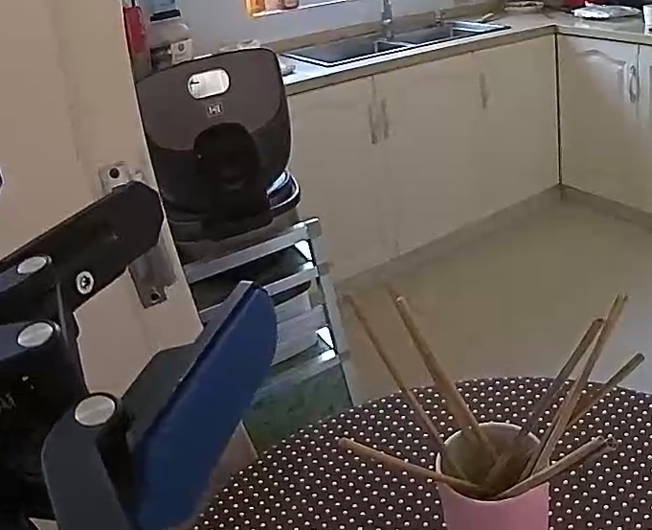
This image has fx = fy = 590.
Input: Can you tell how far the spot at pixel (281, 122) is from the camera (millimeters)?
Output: 991 millimeters
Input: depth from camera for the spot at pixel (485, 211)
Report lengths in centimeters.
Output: 217.5 centimeters
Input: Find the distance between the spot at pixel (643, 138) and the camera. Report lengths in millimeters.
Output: 1862 millimeters
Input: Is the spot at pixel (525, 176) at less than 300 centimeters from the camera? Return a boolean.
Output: true
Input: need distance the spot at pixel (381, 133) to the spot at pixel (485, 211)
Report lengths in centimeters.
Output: 59.3 centimeters
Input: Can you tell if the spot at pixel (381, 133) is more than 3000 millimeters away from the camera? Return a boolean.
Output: false
